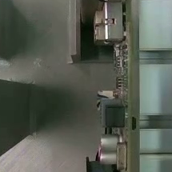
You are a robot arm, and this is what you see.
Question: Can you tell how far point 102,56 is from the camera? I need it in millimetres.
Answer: around 186 mm

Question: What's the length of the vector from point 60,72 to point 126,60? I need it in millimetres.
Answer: around 76 mm

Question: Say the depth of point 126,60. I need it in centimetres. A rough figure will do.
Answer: around 12 cm

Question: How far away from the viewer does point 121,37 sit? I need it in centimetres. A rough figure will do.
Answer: around 12 cm

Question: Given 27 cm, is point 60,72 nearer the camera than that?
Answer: yep

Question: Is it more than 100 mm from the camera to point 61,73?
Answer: yep

